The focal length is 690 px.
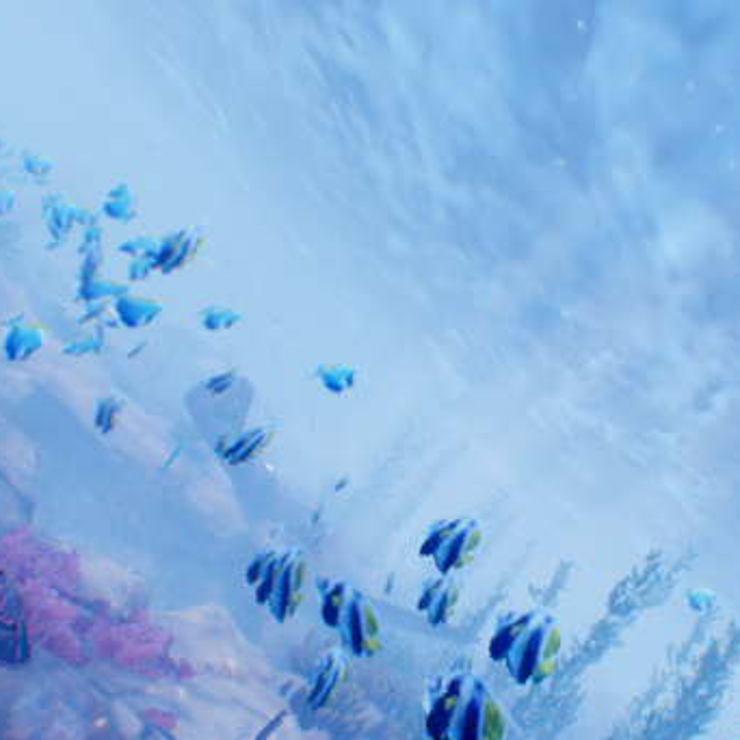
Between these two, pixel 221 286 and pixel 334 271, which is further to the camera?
pixel 221 286

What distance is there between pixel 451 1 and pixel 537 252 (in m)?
7.81

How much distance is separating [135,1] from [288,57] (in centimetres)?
1419

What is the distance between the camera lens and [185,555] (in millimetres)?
20733

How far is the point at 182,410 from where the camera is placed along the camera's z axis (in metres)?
28.3

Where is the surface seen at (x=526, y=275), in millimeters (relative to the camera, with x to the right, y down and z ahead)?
(5555, -3154, 24305)

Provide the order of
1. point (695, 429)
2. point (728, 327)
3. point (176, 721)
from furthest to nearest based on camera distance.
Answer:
1. point (695, 429)
2. point (728, 327)
3. point (176, 721)

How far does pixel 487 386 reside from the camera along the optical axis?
133 feet

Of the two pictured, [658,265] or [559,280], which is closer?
[658,265]

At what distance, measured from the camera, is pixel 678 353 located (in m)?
19.5

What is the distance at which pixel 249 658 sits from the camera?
10869mm

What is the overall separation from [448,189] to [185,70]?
70.2ft

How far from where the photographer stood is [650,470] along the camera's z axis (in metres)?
28.9

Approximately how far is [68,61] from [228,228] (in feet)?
56.8

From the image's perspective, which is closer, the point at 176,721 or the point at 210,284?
the point at 176,721

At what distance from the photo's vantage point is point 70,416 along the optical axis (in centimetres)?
1973

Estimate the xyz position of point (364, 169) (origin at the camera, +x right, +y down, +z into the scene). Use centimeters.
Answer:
(7, -765, 2958)

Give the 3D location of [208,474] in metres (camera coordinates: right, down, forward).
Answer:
(-4.60, 3.25, 21.33)

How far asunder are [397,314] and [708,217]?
30.9 meters

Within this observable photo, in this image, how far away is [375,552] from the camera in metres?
33.0

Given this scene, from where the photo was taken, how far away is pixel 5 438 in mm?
11082

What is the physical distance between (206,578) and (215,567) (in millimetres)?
520

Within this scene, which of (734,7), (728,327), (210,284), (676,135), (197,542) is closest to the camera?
(734,7)
